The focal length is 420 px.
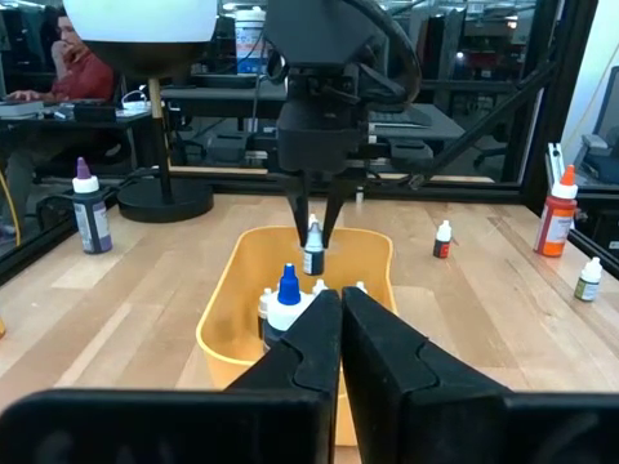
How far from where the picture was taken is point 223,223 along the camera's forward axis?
0.640 m

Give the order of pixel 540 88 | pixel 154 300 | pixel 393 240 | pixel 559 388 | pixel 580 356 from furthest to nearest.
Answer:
1. pixel 540 88
2. pixel 393 240
3. pixel 154 300
4. pixel 580 356
5. pixel 559 388

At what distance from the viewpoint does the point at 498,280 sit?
0.501 metres

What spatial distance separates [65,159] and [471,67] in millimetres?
3190

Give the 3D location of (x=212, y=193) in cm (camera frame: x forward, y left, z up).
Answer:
(70.4, 16.5, 6.4)

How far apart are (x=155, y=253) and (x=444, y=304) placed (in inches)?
14.13

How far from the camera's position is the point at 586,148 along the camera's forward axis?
109.92 inches

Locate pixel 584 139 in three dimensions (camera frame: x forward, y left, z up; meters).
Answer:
(2.774, -1.823, 0.611)

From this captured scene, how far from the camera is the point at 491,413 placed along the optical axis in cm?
3.8

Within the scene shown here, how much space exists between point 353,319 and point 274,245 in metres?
0.339

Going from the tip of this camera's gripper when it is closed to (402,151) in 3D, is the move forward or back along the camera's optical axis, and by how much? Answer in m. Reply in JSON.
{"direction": "forward", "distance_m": 0.223}

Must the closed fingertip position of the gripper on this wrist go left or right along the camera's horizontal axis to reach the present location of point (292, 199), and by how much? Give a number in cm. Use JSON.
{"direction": "left", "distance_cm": 2.3}

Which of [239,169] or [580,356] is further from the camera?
[239,169]

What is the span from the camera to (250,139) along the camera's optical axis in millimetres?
346

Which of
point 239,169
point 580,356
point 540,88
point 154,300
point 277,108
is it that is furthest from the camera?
point 277,108

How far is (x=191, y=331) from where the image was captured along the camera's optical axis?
388mm

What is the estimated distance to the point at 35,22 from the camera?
115.05 inches

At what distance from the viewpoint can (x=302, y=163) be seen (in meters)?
0.292

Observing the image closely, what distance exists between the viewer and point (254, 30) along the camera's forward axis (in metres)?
1.321

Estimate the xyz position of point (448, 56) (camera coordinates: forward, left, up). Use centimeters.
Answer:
(352.3, -116.4, 148.1)

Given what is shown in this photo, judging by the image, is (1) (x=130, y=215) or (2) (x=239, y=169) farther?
(2) (x=239, y=169)

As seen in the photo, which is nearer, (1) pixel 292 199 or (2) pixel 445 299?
(1) pixel 292 199

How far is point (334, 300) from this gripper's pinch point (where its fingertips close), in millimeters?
15

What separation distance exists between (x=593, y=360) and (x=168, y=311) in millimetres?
400

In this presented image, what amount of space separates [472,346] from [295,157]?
24.3 centimetres

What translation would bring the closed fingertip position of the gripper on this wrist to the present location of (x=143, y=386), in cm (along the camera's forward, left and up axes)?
(21.4, 13.9, -10.1)

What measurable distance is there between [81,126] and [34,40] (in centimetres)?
176.9
